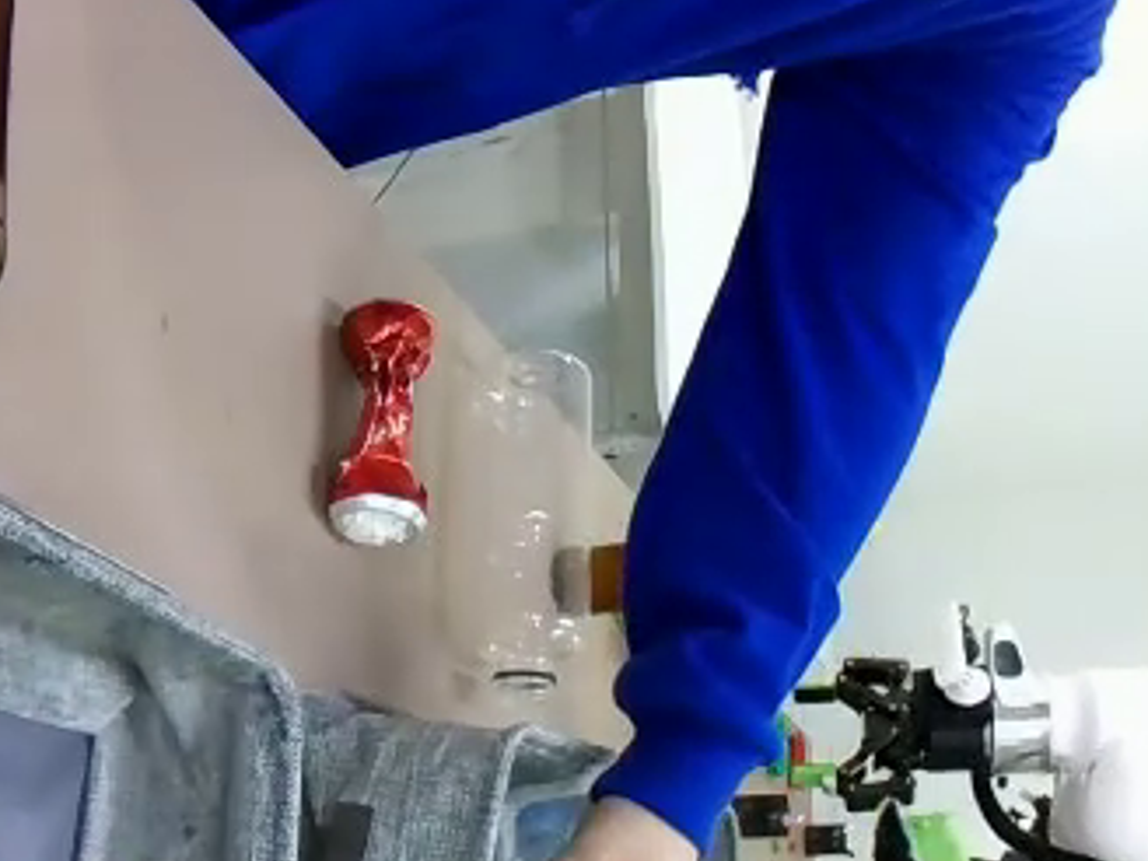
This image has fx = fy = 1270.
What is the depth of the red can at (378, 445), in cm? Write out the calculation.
Actual span ~ 13.0 cm
Endpoints: (374, 547), (384, 303)
Span in pixels = sqrt((384 - 374)**2 + (547 - 303)**2) = 244 px
Distance = focal length * actual span / span in pixels = 1270 * 13.0 / 244 = 67.7 cm
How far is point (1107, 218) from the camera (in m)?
2.326
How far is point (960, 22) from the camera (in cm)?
59.4
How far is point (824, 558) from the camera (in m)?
0.654
